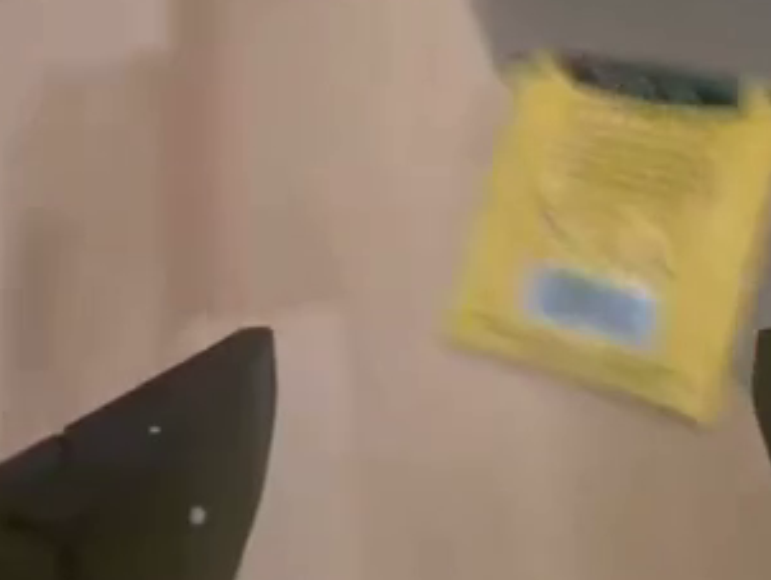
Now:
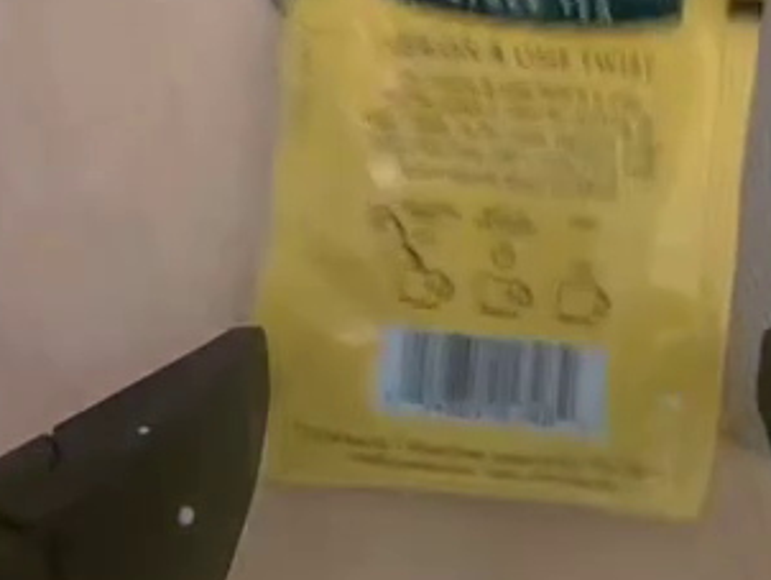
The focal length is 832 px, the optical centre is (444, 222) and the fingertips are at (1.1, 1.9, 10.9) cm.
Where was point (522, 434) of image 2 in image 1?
[604, 344]
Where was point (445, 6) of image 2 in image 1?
[595, 84]
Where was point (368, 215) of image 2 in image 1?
[537, 205]
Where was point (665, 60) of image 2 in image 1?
[725, 131]
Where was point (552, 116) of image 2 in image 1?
[652, 157]
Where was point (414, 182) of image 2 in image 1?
[566, 187]
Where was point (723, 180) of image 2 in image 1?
[751, 209]
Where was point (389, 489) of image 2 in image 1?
[520, 359]
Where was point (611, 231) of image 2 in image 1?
[677, 233]
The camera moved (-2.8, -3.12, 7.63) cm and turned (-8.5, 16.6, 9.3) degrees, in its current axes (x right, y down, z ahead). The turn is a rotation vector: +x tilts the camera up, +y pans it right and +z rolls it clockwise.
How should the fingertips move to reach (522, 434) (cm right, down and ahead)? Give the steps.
Same point in image 1: (604, 344)
Lens distortion: small
Corrected for the turn = (604, 344) rotated by (8.5, -16.6, -9.3) degrees = (368, 211)
Shift in y = 211 - 434 = -223 px
Pixels from centre = 211 - 222 = -11 px
Depth = (focal length * move down - pixels from centre * move ahead) / shift = (832 * (-3.12) - (-11) * 7.63) / (-223) = (-2595.84 - (-83.93)) / (-223) = -2511.91 / (-223) = 11.3 cm
Right of the camera = (x - centre x) * depth / focal length = (522 - 444) * 11.3 / 832 = 1.1 cm
Down from the camera = (y - centre y) * depth / focal length = (434 - 222) * 11.3 / 832 = 2.9 cm
Offset = (right, down, depth) - fingertips = (1.1, 2.9, 11.3) - (1.1, 1.9, 10.9) = (0.0, 1.0, 0.4) cm
Between the fingers? maybe
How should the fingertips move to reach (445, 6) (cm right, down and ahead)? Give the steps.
Same point in image 1: (595, 84)
Lens distortion: small
Corrected for the turn = (595, 84) rotated by (8.5, -16.6, -9.3) degrees = (318, -50)
Shift in x = 318 - 445 = -127 px
Pixels from centre = 318 - 444 = -126 px
Depth = (focal length * move right - pixels from centre * move ahead) / shift = (832 * (-2.8) - (-126) * 7.63) / (-127) = (-2329.6 - (-961.38)) / (-127) = -1368.22 / (-127) = 10.8 cm
Right of the camera = (x - centre x) * depth / focal length = (445 - 444) * 10.8 / 832 = 0.0 cm
Down from the camera = (y - centre y) * depth / focal length = (6 - 222) * 10.8 / 832 = -2.8 cm
Offset = (right, down, depth) - fingertips = (0.0, -2.8, 10.8) - (1.1, 1.9, 10.9) = (-1.1, -4.7, -0.1) cm
Between the fingers? no
